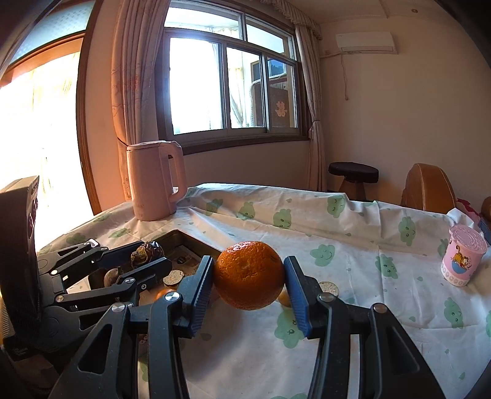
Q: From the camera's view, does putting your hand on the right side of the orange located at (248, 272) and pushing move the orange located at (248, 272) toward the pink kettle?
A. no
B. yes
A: B. yes
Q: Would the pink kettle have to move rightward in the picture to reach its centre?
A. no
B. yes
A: B. yes
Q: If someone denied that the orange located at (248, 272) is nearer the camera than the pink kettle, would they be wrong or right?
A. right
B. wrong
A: B. wrong
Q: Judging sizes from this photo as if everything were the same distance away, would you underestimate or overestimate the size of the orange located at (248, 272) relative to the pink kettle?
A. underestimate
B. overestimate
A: B. overestimate
